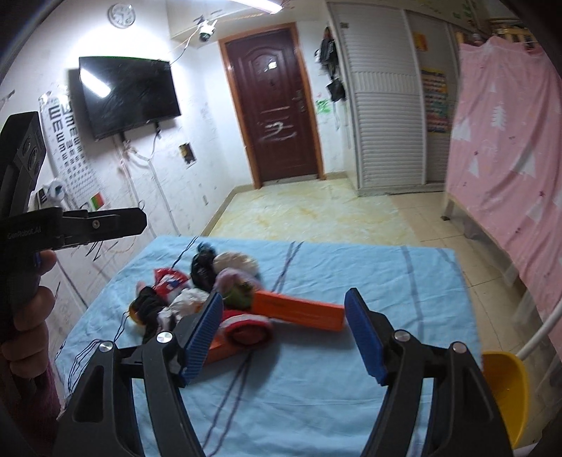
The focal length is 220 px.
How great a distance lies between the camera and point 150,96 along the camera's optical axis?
40.78 inches

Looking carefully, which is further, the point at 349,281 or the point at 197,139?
the point at 197,139

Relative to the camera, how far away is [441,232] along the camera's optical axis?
135.6cm

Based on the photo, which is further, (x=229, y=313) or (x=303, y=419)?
(x=229, y=313)

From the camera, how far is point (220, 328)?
0.556 ft

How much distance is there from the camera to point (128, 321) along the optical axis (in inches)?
9.60

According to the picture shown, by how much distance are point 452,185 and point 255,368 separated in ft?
5.931

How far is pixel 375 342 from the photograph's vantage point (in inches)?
2.86

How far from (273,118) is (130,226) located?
2553 mm

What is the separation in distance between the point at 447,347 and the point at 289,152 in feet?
8.559

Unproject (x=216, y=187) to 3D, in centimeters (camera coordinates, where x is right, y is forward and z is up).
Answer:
(-72.2, 227.0, 58.8)

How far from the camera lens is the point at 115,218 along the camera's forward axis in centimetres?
11.0

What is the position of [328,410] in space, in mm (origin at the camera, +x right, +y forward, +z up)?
(38, 133, -139)

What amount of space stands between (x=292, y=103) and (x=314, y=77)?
423 millimetres

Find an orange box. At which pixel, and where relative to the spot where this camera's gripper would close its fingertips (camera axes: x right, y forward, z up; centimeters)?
[299,309], offset (1.5, 6.7, -2.9)

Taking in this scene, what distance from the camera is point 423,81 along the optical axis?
1.295 meters

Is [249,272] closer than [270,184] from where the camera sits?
Yes

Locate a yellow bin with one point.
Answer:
(506, 387)

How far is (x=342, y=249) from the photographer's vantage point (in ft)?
0.978
